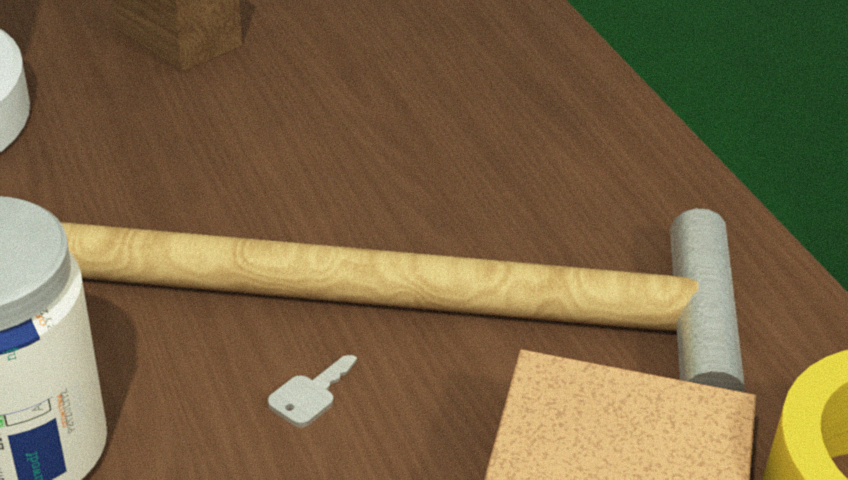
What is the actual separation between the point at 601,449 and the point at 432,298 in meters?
0.12

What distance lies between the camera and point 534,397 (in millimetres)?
549

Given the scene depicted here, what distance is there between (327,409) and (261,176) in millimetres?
168

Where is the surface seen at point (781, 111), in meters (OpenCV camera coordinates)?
(0.624, -0.224, 2.386)

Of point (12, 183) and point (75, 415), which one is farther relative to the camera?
point (12, 183)

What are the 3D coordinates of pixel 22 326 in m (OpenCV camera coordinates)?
(-0.141, 0.030, 0.481)

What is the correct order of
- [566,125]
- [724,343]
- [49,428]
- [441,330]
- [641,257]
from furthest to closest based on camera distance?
[566,125] → [641,257] → [441,330] → [724,343] → [49,428]

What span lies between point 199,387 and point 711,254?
0.24 m

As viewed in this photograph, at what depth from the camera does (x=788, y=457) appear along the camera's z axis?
0.51 metres

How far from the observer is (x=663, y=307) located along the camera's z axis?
608mm

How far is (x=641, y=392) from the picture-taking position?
55.3cm

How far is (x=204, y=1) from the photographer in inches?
30.02

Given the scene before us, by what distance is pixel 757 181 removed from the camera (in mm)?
2226

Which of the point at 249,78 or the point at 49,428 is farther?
the point at 249,78

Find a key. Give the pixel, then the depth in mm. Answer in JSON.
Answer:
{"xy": [308, 394], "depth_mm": 583}

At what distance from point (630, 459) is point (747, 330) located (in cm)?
13.1

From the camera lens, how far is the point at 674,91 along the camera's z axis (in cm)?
242.4

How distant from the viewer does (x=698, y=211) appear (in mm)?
652
